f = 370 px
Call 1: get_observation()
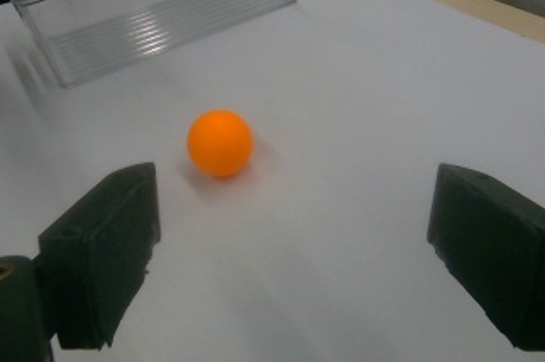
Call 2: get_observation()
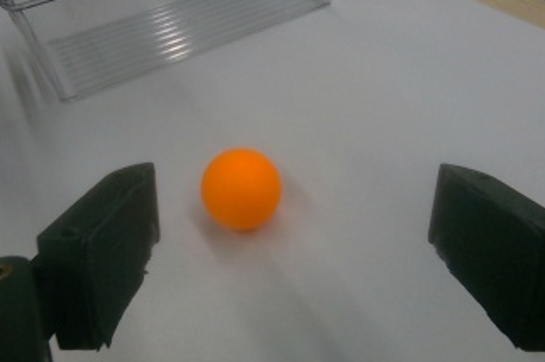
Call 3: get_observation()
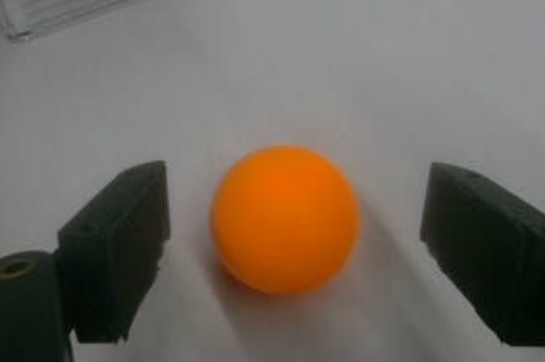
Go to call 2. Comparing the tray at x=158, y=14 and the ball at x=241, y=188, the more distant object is the tray.
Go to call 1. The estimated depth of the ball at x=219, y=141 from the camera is 8.3 inches.
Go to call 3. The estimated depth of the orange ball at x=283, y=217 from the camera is 3.4 inches.
